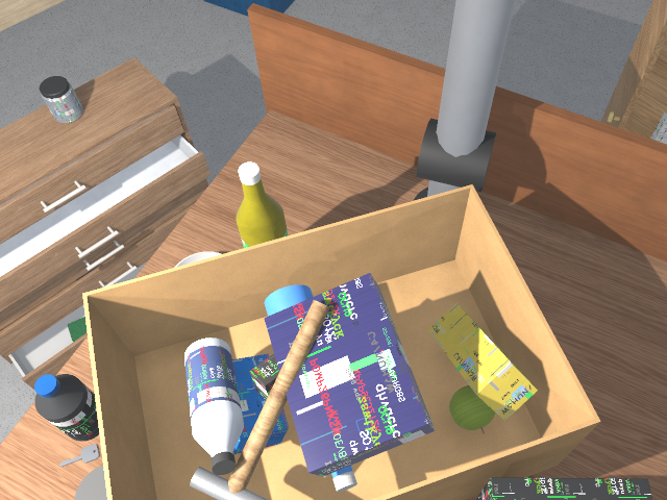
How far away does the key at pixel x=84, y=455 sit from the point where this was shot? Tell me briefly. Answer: Maybe 1028 millimeters.
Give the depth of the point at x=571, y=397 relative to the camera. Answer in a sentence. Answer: It's roughly 851 millimeters from the lens.
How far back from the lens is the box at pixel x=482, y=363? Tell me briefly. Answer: Approximately 913 millimeters.
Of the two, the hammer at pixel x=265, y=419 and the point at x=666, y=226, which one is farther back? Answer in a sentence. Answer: The point at x=666, y=226 is further away.
